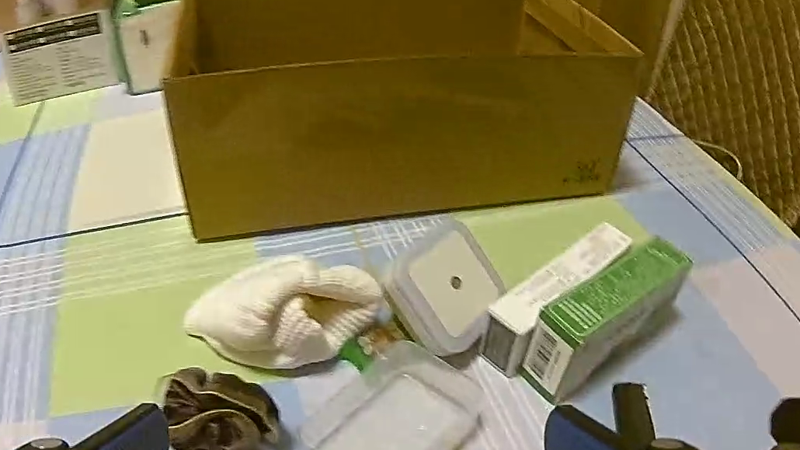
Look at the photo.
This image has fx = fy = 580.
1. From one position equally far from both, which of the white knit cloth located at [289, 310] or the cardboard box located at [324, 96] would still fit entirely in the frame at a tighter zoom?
the white knit cloth
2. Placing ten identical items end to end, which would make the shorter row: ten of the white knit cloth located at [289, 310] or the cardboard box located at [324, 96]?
the white knit cloth
